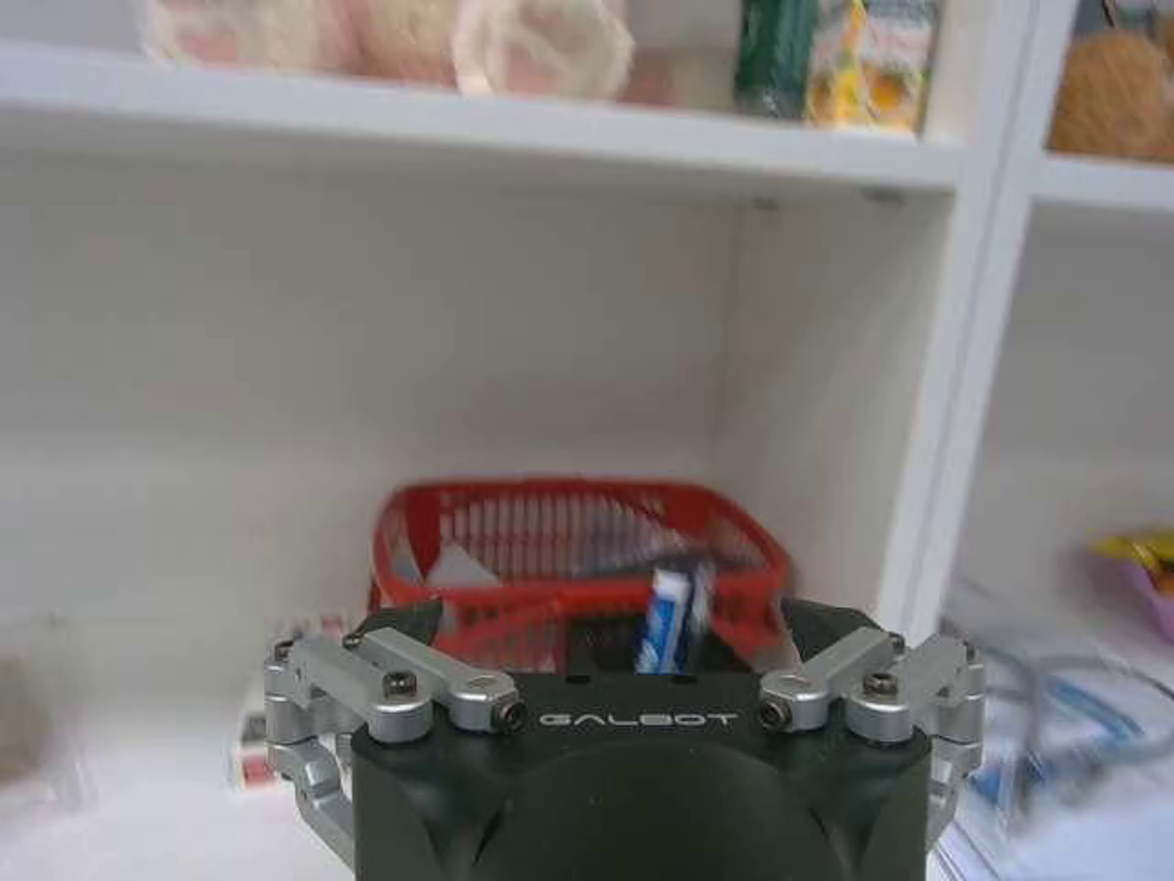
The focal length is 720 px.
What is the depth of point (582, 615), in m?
0.376
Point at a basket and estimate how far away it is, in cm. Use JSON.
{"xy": [556, 536], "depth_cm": 56.0}
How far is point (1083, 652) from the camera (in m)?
0.517
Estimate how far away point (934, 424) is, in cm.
33.5
